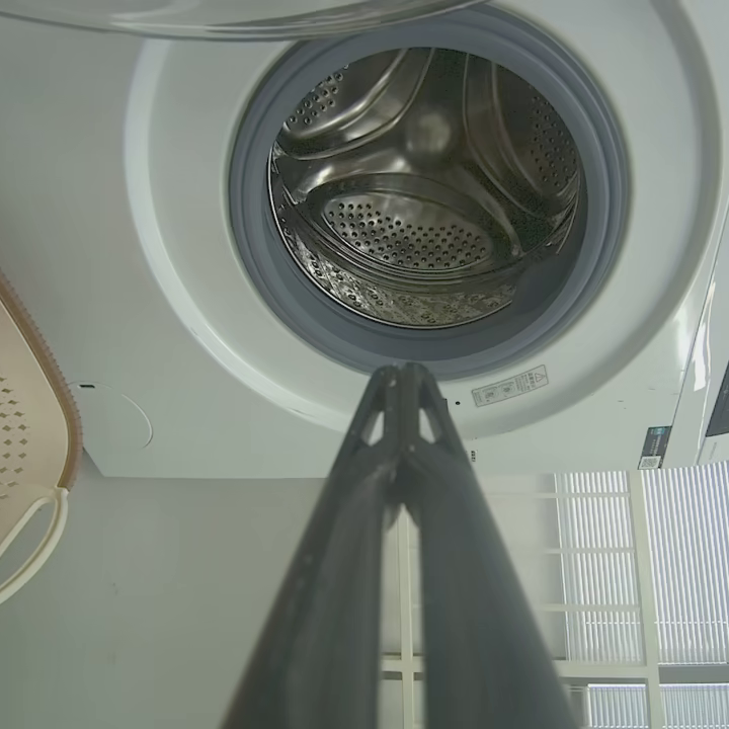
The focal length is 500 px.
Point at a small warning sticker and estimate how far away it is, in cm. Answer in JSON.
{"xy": [532, 378], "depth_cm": 53.0}
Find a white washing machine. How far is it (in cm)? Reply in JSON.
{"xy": [181, 153], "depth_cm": 42.0}
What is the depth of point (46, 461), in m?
0.458
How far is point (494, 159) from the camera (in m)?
0.750
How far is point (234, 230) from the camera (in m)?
0.456
